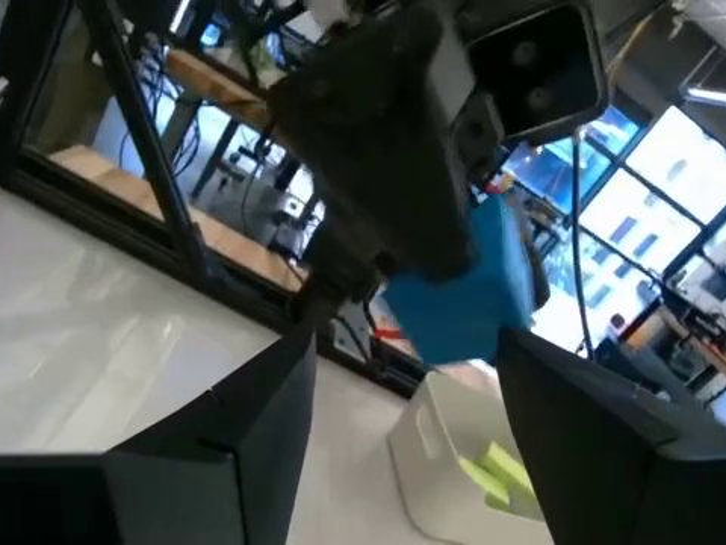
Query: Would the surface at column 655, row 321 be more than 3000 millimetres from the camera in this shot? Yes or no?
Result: Yes
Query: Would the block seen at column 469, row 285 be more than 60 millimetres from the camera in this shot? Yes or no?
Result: Yes
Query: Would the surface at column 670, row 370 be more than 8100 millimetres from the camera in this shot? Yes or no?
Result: No
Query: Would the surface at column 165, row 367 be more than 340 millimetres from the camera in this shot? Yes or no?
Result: Yes
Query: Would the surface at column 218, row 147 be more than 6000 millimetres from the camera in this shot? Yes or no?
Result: No
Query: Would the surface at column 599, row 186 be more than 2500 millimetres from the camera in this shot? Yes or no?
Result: Yes
